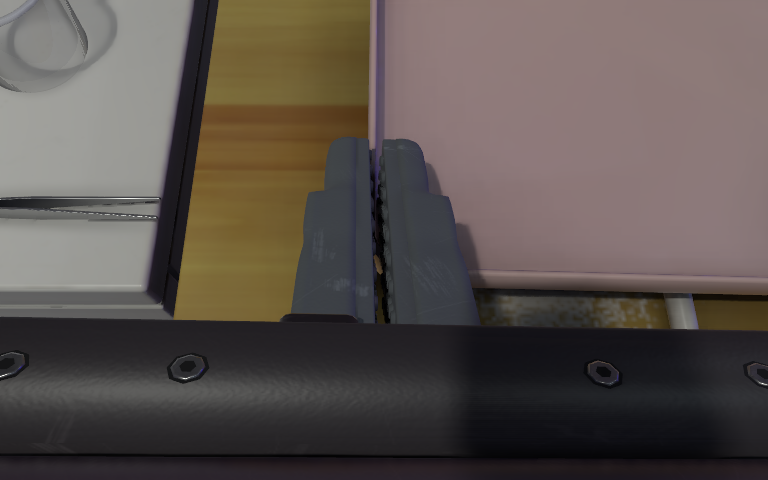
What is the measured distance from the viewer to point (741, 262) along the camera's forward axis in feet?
0.558

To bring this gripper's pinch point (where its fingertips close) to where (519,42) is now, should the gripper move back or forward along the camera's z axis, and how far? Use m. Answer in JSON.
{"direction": "forward", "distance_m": 0.034}

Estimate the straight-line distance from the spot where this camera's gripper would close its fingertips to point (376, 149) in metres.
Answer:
0.013

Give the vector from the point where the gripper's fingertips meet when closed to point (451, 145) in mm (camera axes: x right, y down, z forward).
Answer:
(23, -10, 16)

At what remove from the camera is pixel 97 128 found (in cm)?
27.4

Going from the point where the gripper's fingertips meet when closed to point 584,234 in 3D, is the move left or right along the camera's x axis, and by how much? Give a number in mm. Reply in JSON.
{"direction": "right", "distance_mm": 60}

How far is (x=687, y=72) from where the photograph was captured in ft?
0.645

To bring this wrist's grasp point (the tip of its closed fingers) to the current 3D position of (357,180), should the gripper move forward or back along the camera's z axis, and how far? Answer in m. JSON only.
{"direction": "back", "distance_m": 0.025}

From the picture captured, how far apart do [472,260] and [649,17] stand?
0.114 meters

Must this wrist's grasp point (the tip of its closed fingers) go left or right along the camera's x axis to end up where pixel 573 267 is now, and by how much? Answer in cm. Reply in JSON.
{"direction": "right", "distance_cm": 5.6}

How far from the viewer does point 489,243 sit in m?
0.167

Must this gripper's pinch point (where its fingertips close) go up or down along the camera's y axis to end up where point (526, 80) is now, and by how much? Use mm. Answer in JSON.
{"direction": "up", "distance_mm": 32}

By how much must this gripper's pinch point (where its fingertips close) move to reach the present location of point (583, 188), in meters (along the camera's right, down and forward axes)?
(0.062, 0.004, 0.013)

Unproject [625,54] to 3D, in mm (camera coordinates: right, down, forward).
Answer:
(80, -62, 198)

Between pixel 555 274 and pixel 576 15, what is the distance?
0.331ft

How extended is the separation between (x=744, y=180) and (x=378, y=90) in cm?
11.5

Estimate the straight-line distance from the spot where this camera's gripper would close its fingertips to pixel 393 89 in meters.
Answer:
0.037

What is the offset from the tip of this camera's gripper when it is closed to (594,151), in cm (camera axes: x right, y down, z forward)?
(6.7, -0.8, 1.9)

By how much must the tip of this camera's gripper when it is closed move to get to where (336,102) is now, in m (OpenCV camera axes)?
(-0.015, -0.032, 0.058)

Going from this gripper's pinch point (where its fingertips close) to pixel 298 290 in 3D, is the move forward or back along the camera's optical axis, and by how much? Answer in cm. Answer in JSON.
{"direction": "back", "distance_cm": 6.0}
